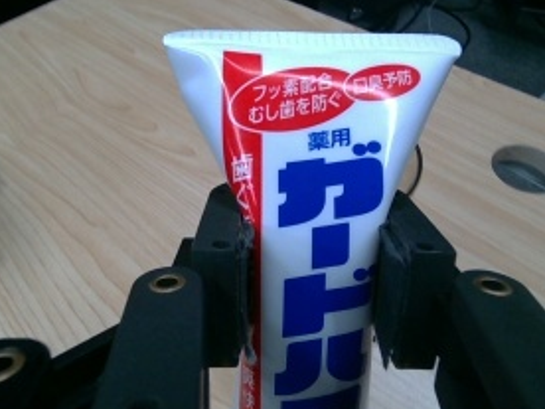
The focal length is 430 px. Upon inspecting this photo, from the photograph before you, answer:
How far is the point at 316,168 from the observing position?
0.081 m

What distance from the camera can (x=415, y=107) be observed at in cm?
8.0

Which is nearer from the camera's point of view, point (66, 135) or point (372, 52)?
point (372, 52)

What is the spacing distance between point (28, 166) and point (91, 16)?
241 millimetres

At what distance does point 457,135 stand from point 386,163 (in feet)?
0.967

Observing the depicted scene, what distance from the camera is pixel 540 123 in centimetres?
34.9

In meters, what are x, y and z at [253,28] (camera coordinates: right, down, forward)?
(-0.020, -0.190, 0.462)

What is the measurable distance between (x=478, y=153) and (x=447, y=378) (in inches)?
11.65

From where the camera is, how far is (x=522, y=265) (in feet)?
0.889

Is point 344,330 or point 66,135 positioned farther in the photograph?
point 66,135

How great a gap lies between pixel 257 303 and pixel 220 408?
0.168 meters

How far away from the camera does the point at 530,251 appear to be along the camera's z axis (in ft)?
0.907

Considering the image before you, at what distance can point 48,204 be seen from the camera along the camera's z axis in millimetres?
325

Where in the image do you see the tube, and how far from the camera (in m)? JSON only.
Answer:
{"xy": [326, 133], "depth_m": 0.080}

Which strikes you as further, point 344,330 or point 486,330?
point 344,330

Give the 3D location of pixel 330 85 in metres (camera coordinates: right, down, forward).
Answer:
(0.011, -0.021, 0.077)

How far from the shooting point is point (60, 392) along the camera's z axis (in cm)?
6.2

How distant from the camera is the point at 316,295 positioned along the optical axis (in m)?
0.088
